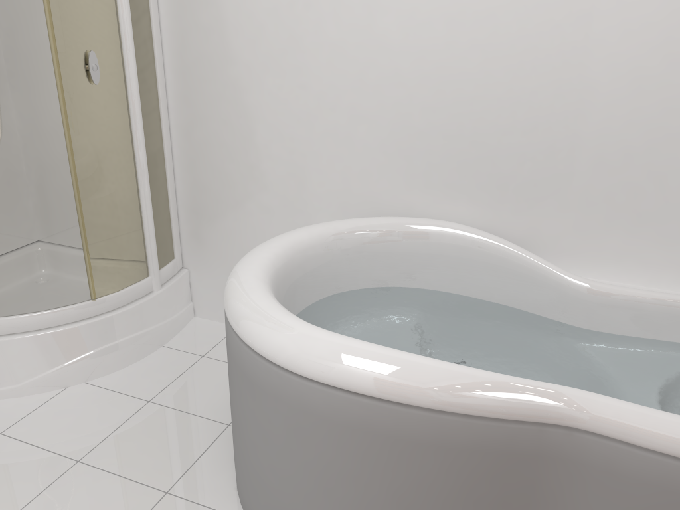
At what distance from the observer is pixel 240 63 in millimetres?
2182

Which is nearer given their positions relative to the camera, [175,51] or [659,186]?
[659,186]

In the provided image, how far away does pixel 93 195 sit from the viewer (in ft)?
6.79

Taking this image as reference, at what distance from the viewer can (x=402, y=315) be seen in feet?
5.97

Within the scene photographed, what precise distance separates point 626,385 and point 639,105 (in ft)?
2.71

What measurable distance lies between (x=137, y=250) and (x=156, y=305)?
249 mm

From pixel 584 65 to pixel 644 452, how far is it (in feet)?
3.72

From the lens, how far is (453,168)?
2.01m

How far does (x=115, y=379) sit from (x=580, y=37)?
1.98m

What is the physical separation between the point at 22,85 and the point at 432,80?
1.85 meters

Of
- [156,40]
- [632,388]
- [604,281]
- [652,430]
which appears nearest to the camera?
[652,430]

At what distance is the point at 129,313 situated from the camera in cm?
228

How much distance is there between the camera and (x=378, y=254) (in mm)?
1983

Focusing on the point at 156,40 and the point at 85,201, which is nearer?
the point at 85,201

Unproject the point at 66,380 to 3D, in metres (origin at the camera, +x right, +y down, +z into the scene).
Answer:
(-1.01, 0.46, 2.17)

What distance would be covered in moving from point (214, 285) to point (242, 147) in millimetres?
650

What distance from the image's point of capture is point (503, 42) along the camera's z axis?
1.82 m

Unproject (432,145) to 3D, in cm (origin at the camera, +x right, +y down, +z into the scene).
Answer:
(32, -37, 201)

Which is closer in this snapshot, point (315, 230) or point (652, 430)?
point (652, 430)

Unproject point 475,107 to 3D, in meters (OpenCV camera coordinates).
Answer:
(0.44, -0.48, 1.92)

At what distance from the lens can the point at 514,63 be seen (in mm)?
1828

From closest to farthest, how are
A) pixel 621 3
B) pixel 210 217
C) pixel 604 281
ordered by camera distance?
pixel 621 3, pixel 604 281, pixel 210 217

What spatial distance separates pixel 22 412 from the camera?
2041mm
